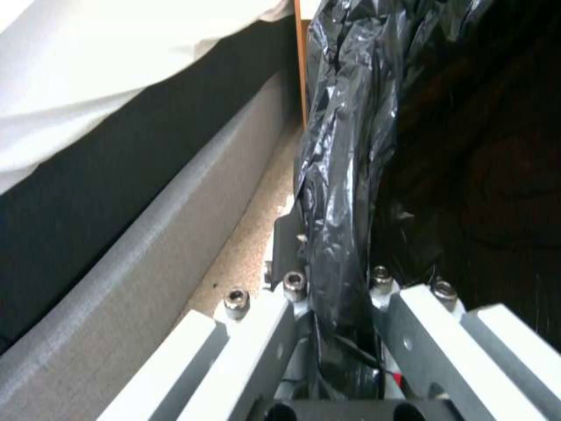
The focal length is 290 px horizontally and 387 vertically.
From the lens, point (156,89) is about 41.6cm away.
Out of point (277,80) and point (65,379), closest to the camera is point (65,379).
The camera is separated from point (274,129) by 78.6cm.
For point (215,62) versus point (94,168), the deeper object is point (215,62).
The camera's distance to point (197,234) comes out to 54.3cm.
The straight-line distance between point (274,129) and point (277,80) is 10.0cm.
The distance separating point (215,62) and point (156,89) is roughly 13.3cm.
Going straight from point (65,379) to point (197,234) covers 25.2cm.
